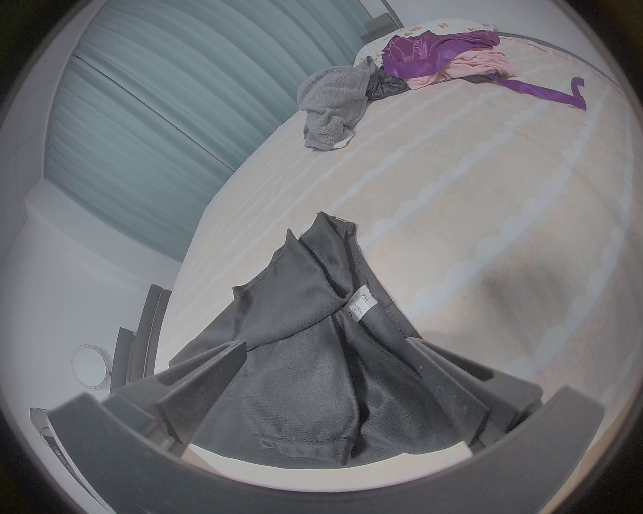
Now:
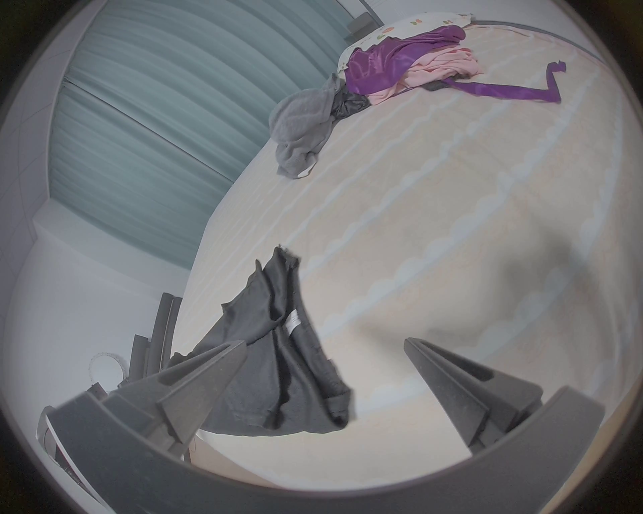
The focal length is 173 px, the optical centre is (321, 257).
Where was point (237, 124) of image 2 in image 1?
[244, 112]
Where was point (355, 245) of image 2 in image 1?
[440, 205]
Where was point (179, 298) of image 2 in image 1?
[168, 291]
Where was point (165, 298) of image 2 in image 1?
[153, 290]
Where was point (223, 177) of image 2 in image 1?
[225, 167]
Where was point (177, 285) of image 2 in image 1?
[167, 277]
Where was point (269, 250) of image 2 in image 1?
[302, 221]
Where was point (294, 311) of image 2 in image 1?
[364, 288]
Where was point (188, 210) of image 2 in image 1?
[184, 198]
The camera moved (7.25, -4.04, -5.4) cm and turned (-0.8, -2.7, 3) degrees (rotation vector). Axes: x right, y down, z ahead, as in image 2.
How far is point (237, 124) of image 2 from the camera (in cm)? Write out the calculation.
Same point in image 1: (244, 112)
Lens distortion: too large to triangulate
Depth by eye ≈ 107.5 cm
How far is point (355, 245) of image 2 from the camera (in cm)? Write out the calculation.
Same point in image 1: (440, 205)
Lens distortion: too large to triangulate
Depth by eye ≈ 17.8 cm
